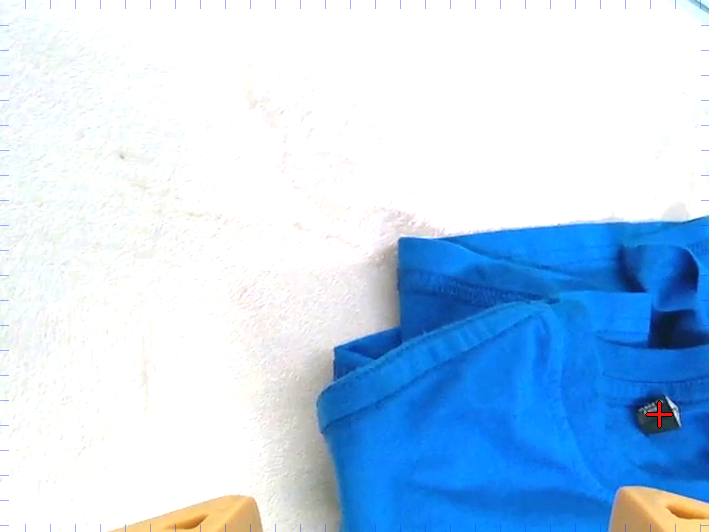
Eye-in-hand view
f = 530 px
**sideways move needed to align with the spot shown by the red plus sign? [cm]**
right: 9.7

